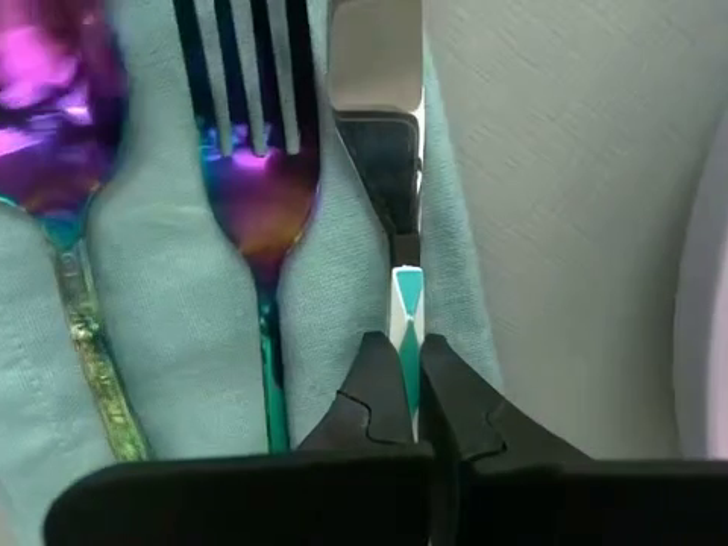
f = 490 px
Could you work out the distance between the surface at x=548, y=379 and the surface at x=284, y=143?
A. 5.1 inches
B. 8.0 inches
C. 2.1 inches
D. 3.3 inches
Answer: D
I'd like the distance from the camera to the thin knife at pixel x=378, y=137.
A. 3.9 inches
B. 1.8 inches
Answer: A
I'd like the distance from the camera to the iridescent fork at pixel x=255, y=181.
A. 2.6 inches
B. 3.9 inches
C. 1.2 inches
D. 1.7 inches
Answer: B
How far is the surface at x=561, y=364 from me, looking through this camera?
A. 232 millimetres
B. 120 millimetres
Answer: B
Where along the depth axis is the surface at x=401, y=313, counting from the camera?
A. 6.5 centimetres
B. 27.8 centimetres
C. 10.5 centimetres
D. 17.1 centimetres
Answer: C
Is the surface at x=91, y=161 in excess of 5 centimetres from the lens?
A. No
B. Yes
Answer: B
